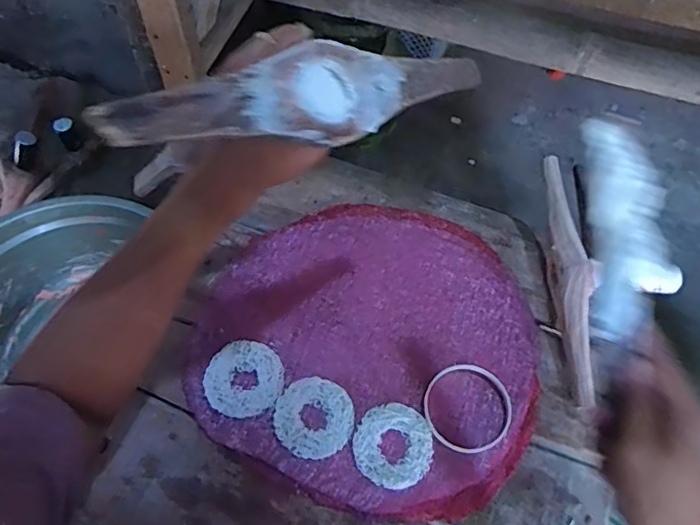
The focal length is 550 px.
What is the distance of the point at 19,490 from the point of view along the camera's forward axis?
29.9 cm

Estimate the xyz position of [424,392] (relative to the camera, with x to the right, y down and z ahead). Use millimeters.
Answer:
(79, 138, 584)

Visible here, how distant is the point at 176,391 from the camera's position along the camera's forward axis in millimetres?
571

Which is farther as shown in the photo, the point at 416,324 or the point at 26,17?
the point at 26,17

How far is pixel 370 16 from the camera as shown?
0.884m

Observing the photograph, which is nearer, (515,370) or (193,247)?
(193,247)

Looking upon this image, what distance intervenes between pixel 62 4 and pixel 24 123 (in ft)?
1.585

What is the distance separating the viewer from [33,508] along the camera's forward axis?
0.300 meters

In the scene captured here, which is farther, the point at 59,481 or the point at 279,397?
the point at 279,397

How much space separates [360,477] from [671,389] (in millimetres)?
304

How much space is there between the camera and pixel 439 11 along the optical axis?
858mm

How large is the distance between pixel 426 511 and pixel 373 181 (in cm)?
39.8

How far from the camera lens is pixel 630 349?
362mm

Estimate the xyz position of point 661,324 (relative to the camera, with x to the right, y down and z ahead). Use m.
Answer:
(0.589, 0.116, 1.034)

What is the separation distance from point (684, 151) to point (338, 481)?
1.157 metres

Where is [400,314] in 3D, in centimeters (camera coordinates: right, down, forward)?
(5.7, 5.9, 62.7)

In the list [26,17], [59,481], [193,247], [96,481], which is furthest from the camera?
[26,17]

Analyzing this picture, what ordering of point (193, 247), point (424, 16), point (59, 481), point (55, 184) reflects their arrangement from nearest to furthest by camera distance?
point (59, 481) < point (193, 247) < point (424, 16) < point (55, 184)

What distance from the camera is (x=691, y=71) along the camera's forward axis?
82.8 centimetres

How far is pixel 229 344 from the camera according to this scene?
594mm

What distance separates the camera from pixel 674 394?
1.113ft

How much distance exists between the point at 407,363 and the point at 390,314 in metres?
0.060

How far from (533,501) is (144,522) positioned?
1.238 ft
